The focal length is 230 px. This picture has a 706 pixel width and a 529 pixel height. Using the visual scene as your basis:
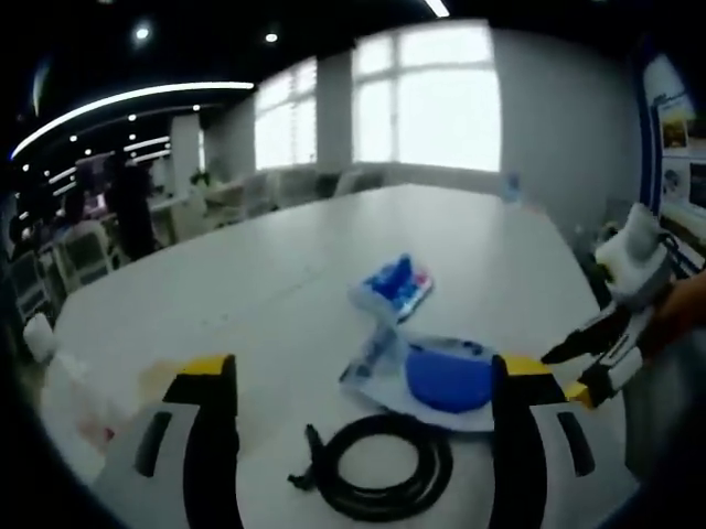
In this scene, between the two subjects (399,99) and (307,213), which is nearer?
(307,213)

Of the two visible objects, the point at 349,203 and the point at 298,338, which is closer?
the point at 298,338

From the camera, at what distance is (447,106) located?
1895mm

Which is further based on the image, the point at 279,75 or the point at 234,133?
the point at 234,133

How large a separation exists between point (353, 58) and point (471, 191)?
7.272 feet

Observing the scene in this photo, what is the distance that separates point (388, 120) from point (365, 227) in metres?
2.17

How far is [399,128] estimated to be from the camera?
2.28m

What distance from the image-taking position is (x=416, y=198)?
1244 millimetres

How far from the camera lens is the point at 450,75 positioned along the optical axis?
1715 millimetres

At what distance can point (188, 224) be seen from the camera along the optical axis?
2.19 metres

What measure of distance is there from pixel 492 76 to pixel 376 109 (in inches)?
54.51

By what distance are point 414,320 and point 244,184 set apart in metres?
2.42

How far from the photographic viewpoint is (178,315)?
1.005 ft

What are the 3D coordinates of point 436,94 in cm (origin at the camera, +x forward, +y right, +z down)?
(189.7, 75.7, -169.7)

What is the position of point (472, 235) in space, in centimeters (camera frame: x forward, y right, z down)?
(66.9, 34.0, -7.2)

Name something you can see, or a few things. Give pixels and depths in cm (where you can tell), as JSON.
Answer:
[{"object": "coiled black cable", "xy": [381, 466]}, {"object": "small blue packet", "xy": [394, 282], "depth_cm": 36.6}]

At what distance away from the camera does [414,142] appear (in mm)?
2257

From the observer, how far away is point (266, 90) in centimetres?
315.6
